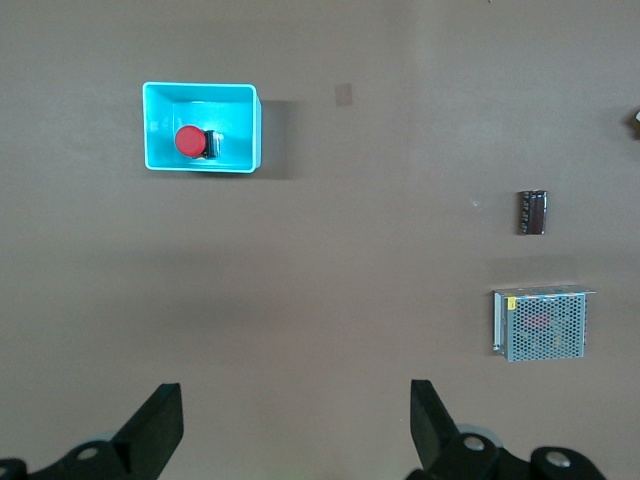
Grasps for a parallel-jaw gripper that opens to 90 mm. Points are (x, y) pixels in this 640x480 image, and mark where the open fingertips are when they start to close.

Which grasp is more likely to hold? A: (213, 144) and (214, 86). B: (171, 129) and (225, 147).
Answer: B

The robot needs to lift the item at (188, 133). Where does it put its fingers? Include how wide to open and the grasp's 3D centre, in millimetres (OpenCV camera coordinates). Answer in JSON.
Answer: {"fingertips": [[192, 165], [202, 120]], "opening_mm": 60, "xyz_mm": [-167, -134, 512]}

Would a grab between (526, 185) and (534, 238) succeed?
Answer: Yes

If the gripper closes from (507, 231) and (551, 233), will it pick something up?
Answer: Yes

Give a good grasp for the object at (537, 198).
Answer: [[515, 212], [547, 211]]

